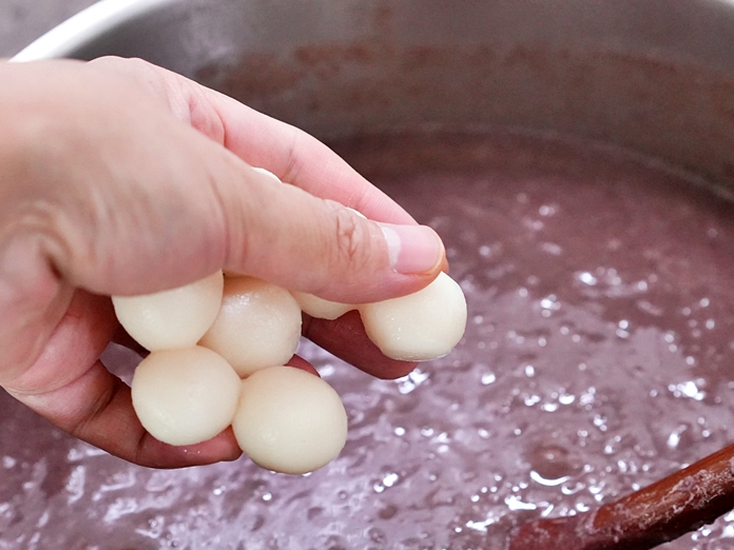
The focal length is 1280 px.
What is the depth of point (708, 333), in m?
0.36
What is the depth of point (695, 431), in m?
0.34
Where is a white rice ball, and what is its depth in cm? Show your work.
Pixel: (289, 420)
Opposite edges: (242, 397), (342, 446)
Span in the image = √((342 - 242)² + (446 - 397)²) = 111 px
Real span ≈ 2.4 cm
Distance = focal length × real span / span in the image = 1280 × 2.4 / 111 = 27.7 cm
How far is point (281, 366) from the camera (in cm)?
28.5
